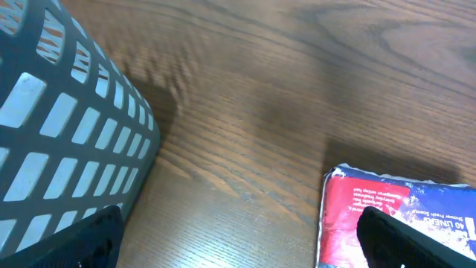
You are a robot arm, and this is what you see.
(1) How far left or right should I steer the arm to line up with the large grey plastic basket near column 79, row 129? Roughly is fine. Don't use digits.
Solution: ten centimetres to the left
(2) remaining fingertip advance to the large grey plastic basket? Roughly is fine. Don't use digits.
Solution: seven centimetres
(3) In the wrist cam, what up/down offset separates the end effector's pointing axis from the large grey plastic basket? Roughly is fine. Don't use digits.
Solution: one centimetre up
